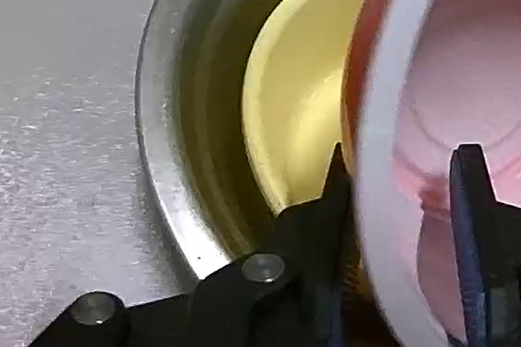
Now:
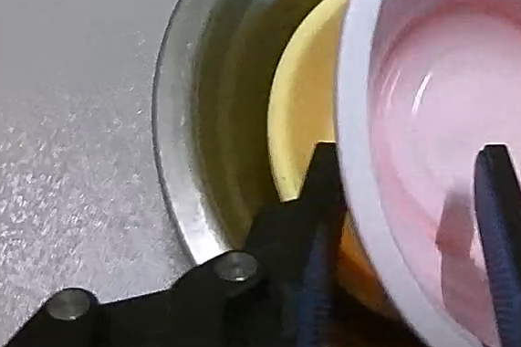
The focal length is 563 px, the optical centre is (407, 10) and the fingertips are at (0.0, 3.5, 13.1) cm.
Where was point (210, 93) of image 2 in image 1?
[189, 78]
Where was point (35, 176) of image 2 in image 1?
[5, 152]
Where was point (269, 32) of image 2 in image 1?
[243, 22]
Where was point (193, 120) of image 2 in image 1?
[175, 104]
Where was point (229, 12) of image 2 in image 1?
[208, 1]
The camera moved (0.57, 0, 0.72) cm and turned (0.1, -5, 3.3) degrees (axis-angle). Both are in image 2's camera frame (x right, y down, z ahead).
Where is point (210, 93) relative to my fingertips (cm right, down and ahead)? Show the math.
In image 1: (189, 78)
Lens distortion: too large to triangulate
Depth by eye ≈ 12.7 cm
Right of the camera ≈ -4.7 cm
Down from the camera ≈ 2.0 cm
Offset = (right, down, depth) - fingertips = (-4.7, 2.0, 12.7) - (0.0, 3.5, 13.1) = (-4.7, -1.5, -0.4) cm
Would closing now pinch that exact spot? maybe
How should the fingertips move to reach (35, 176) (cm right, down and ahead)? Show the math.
In image 1: (5, 152)
Lens distortion: too large to triangulate
Depth by eye ≈ 14.4 cm
Right of the camera ≈ -11.8 cm
Down from the camera ≈ 5.3 cm
Offset = (right, down, depth) - fingertips = (-11.8, 5.3, 14.4) - (0.0, 3.5, 13.1) = (-11.8, 1.8, 1.3) cm
Would closing now pinch that exact spot? no
